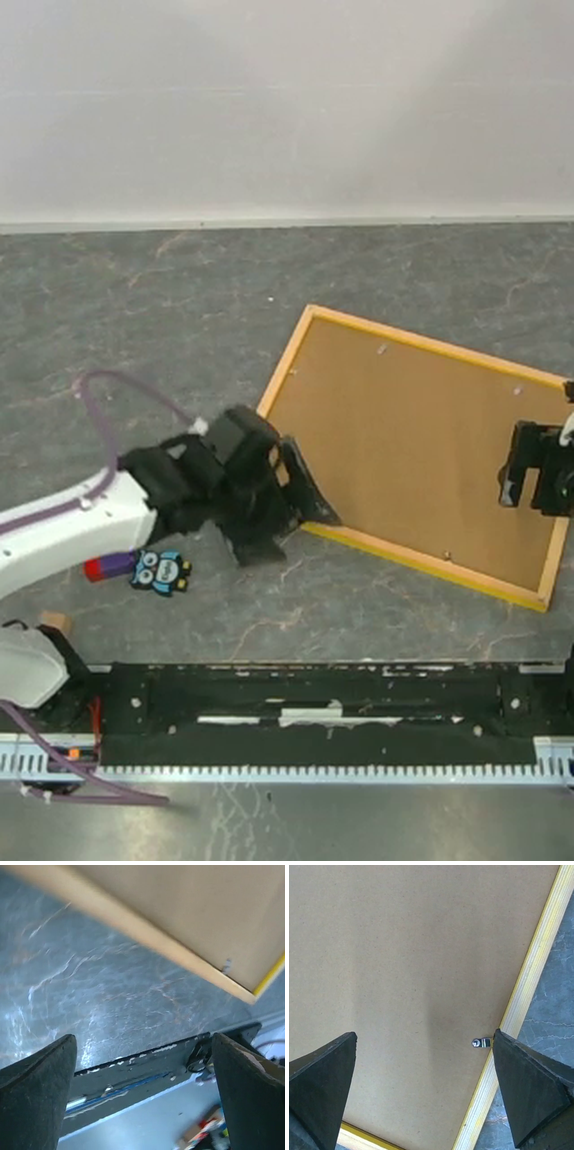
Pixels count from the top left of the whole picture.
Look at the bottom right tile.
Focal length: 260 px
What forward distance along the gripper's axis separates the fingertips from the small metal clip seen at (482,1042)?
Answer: about 37 mm
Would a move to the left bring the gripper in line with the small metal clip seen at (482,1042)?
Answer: no
